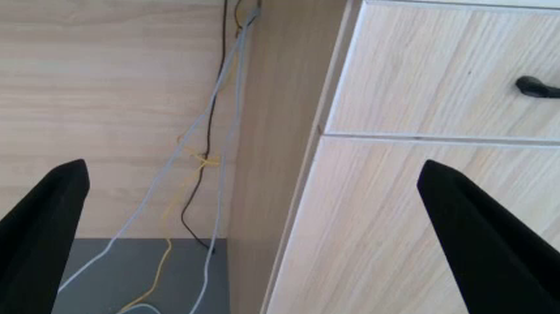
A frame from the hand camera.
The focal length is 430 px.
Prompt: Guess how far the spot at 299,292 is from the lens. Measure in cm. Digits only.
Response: 59.4

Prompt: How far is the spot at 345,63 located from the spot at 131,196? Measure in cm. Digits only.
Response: 87.8

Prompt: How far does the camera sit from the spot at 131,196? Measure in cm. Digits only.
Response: 110.0

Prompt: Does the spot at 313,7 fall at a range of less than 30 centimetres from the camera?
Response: nope

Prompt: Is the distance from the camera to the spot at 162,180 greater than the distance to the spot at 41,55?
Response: yep

